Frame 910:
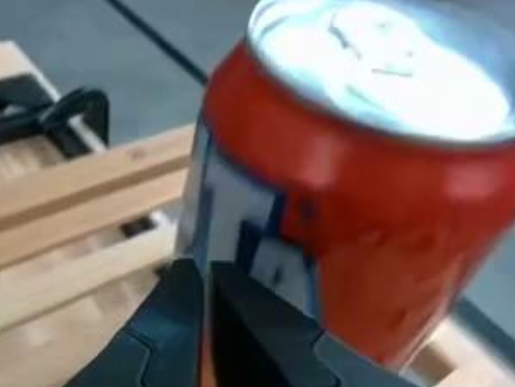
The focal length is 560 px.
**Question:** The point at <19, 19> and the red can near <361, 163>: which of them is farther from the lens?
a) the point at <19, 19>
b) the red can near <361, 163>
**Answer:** a)

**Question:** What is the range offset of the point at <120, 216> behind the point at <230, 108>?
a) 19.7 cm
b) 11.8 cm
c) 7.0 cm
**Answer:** b)

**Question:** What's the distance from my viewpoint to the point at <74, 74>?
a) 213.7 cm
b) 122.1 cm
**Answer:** a)

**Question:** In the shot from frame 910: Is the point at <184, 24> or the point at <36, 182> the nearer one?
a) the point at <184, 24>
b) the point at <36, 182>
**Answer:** b)

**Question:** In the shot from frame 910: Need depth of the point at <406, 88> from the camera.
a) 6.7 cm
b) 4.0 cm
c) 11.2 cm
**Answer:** c)

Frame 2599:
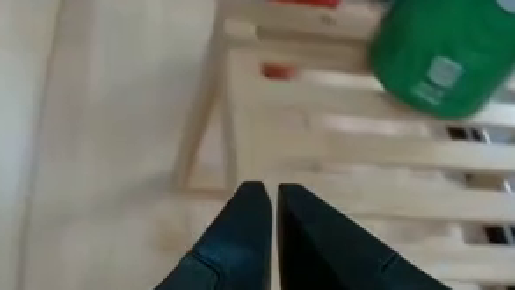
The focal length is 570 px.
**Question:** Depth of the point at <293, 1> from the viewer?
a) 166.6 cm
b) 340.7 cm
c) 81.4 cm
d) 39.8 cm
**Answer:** d)

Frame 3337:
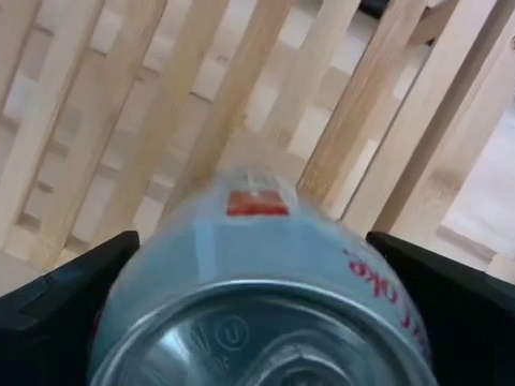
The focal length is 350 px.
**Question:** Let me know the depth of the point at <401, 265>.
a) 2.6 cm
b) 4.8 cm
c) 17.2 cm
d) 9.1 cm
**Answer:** d)

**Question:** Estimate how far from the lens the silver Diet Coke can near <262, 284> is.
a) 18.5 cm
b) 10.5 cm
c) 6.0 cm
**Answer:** c)

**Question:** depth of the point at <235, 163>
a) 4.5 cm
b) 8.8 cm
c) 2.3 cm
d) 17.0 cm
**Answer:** d)

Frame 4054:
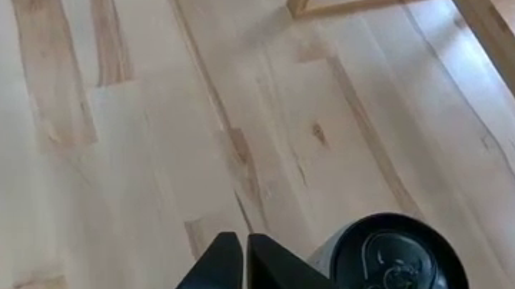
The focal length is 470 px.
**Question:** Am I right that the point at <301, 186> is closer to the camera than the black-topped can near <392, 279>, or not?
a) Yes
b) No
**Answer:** b)

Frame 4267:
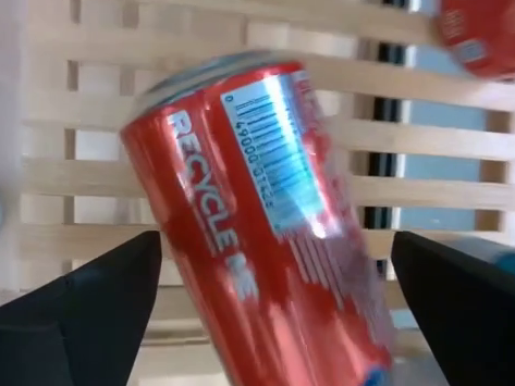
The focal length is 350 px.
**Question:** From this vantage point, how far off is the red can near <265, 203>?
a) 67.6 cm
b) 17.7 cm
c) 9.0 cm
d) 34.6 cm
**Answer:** c)

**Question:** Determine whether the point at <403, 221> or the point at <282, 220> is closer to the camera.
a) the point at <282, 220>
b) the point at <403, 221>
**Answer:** a)

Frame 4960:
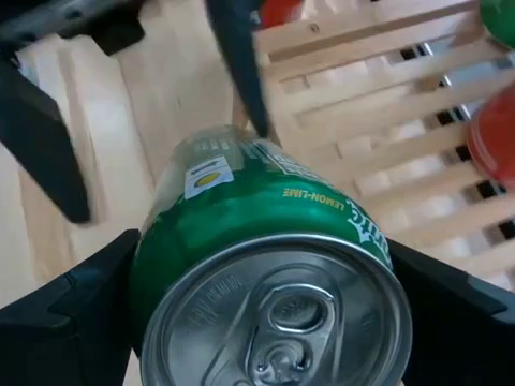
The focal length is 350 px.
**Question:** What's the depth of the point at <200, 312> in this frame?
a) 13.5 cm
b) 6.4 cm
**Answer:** b)

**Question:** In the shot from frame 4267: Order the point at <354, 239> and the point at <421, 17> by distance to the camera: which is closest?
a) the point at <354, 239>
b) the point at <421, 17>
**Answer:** a)

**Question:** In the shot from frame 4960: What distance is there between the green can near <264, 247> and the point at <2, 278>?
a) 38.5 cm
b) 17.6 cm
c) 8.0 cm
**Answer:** a)

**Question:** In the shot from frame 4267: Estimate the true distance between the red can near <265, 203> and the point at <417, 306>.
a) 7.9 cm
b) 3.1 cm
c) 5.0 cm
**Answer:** c)

